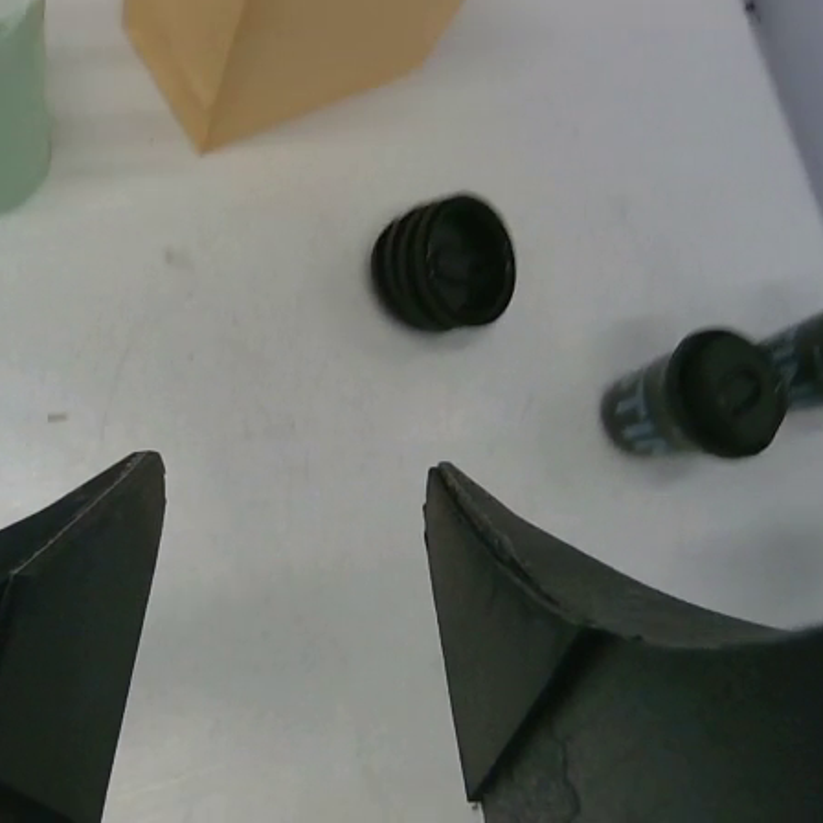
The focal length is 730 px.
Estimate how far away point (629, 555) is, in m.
0.535
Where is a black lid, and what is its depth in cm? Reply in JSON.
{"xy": [726, 383], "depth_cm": 46.3}
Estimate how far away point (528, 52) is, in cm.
62.5
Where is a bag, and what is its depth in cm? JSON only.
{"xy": [252, 33], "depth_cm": 39.9}
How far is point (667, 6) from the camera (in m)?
0.696
